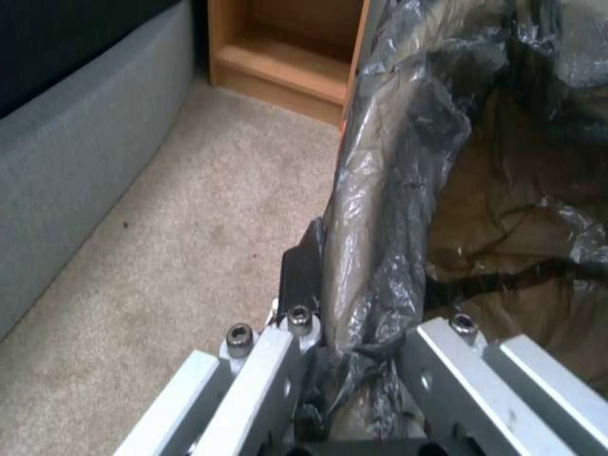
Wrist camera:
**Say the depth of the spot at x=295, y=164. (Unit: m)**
Around 0.727 m.

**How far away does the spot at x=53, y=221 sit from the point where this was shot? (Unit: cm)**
I'd estimate 44.0 cm.

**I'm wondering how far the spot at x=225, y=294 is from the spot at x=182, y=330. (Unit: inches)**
~3.1 in

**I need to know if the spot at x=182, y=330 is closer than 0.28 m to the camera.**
No

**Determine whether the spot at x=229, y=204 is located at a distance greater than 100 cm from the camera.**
No

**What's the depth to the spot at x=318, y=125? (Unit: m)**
Somewhere near 0.841 m.

